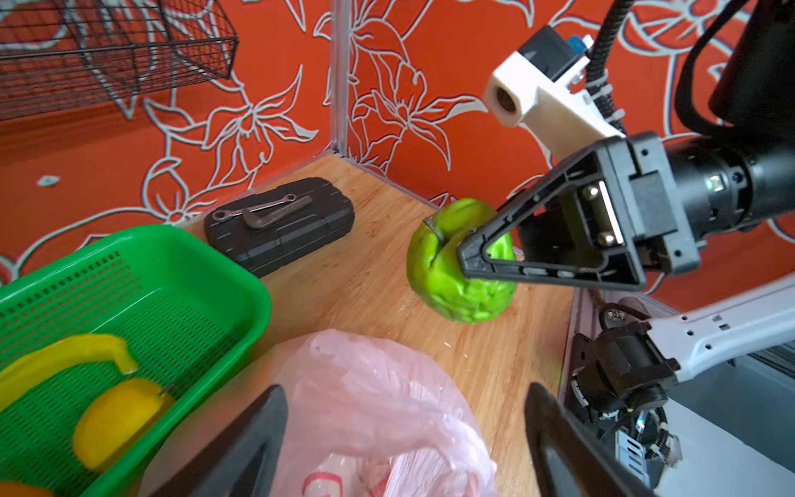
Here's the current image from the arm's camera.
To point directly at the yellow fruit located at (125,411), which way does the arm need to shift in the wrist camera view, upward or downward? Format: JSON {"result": "down"}
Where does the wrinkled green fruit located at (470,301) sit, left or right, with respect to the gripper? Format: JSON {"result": "right"}
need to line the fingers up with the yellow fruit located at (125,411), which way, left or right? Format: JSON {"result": "left"}
